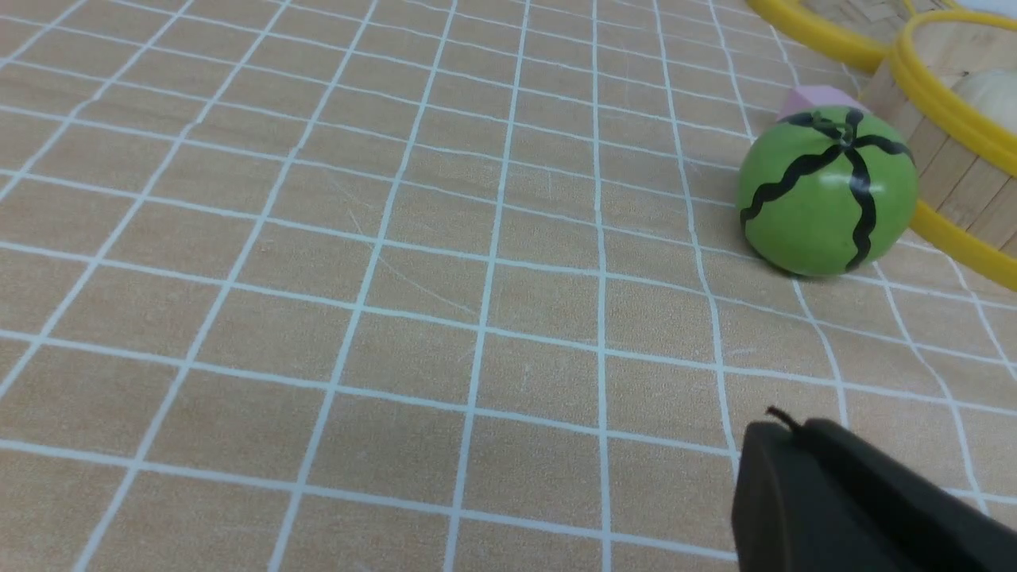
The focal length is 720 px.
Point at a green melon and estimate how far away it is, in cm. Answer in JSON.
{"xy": [827, 194], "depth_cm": 29.2}
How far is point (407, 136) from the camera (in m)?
0.356
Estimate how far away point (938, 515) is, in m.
0.088
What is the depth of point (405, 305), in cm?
27.4
